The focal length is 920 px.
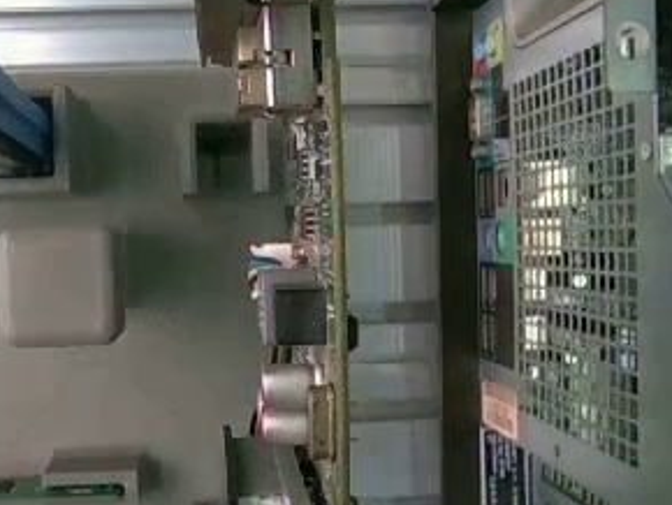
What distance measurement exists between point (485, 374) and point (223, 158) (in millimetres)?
129

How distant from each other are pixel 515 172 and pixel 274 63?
20.8 cm

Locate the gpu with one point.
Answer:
(311,251)

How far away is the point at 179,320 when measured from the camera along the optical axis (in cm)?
35.4

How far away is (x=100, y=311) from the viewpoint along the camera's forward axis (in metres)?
0.213

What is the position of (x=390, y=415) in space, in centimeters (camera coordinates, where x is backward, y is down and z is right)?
(-37.3, 6.6, 2.1)

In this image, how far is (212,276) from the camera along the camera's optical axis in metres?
0.356

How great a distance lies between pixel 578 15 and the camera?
0.267 m

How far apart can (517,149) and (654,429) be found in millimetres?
120

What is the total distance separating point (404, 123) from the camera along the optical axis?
374mm

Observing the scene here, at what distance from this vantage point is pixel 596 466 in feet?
0.855

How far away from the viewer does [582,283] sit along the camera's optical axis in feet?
0.878

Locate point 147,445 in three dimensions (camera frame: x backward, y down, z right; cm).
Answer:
(-35.3, 7.6, -7.5)

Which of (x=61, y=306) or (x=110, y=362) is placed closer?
(x=61, y=306)

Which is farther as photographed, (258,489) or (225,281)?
(225,281)

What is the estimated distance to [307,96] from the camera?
0.124 metres

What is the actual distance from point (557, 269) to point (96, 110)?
182mm

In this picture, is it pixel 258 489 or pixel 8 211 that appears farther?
pixel 8 211
